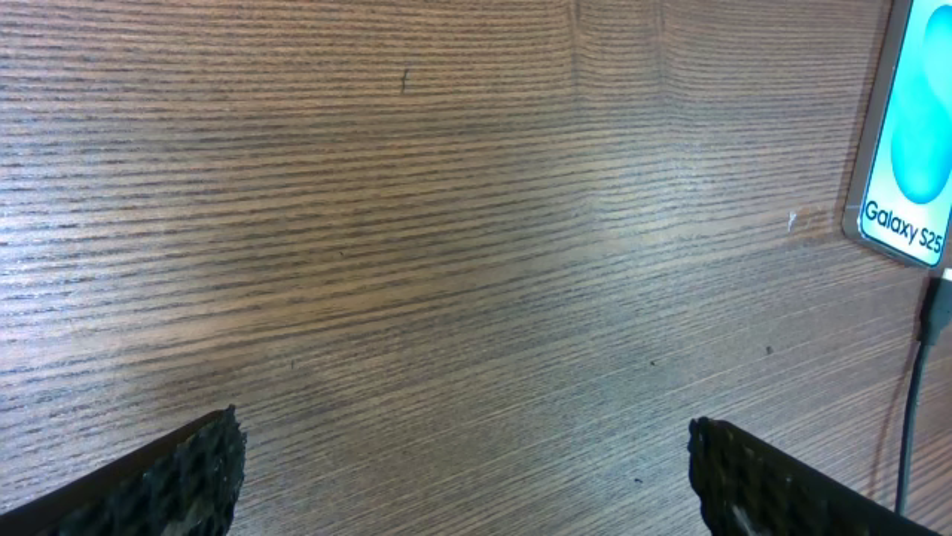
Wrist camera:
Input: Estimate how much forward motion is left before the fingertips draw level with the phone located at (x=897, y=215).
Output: 5.5 inches
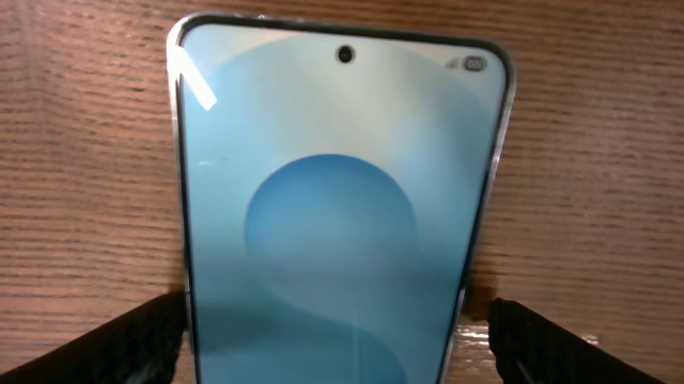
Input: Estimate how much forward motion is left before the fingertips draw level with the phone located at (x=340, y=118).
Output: 0.3 inches
